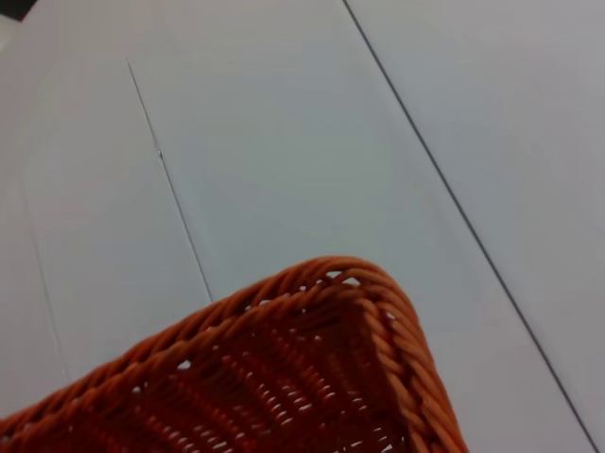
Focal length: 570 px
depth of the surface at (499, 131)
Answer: 0.620 m
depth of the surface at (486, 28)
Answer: 0.643 m
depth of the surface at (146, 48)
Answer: 1.011 m
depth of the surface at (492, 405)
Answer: 0.586 m
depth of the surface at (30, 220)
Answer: 1.155 m
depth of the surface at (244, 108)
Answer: 0.850 m
